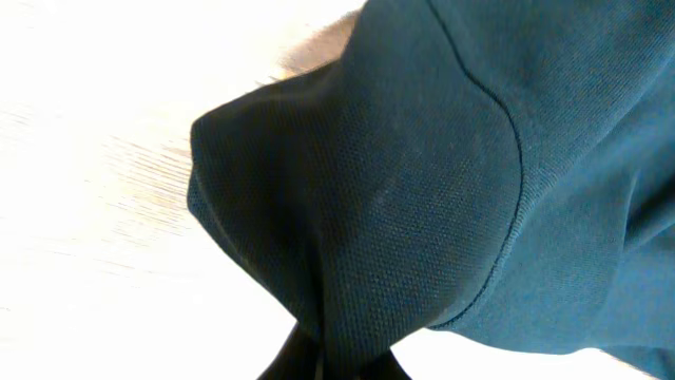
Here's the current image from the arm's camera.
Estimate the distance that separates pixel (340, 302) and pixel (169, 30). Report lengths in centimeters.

21.8

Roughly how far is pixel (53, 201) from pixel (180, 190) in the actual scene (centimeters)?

9.8

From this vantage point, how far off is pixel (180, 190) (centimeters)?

24.8

